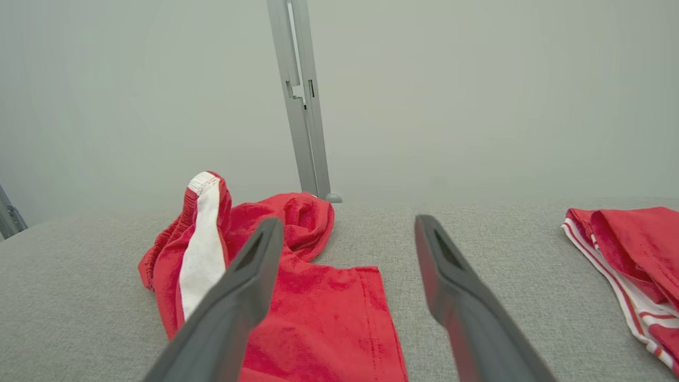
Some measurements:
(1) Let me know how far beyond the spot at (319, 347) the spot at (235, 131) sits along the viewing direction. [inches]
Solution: Close to 21.3 in.
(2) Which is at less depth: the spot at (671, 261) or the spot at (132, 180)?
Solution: The nearer one is the spot at (671, 261).
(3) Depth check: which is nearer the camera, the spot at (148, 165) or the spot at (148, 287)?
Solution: The spot at (148, 287) is closer to the camera.
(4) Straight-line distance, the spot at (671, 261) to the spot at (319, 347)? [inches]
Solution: They're about 10.7 in apart.
